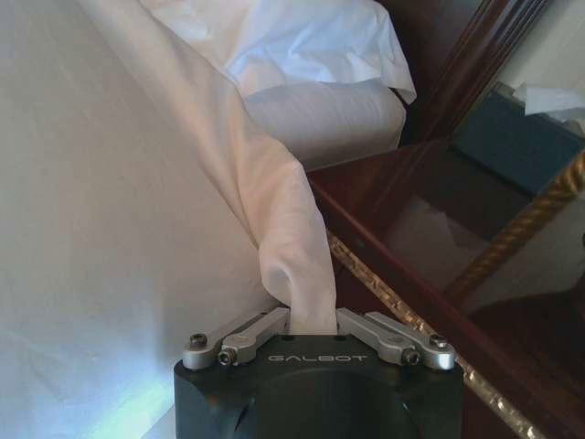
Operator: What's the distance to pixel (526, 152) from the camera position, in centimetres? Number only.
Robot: 63.0
